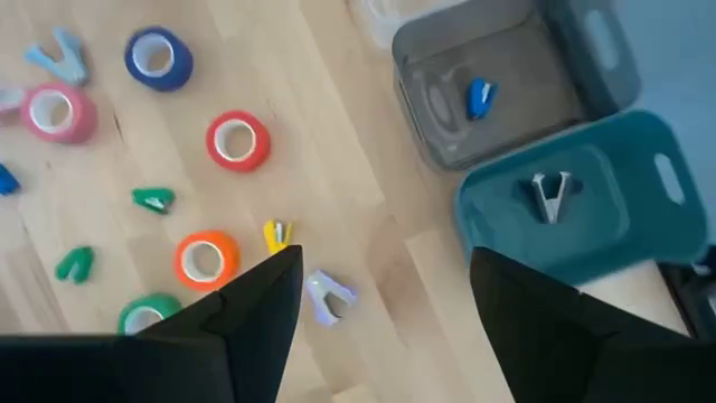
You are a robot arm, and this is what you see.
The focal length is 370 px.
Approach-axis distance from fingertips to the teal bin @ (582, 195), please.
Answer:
about 27.1cm
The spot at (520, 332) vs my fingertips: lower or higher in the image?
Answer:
lower
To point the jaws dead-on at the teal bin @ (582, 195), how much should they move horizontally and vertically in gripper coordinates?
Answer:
23.3cm to the right and 7.6cm down
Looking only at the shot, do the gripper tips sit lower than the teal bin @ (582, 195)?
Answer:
yes
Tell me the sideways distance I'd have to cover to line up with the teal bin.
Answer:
23.3cm to the right
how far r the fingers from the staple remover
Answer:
about 33.1cm
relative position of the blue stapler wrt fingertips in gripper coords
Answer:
11.8cm to the right, 2.4cm up and 29.6cm forward
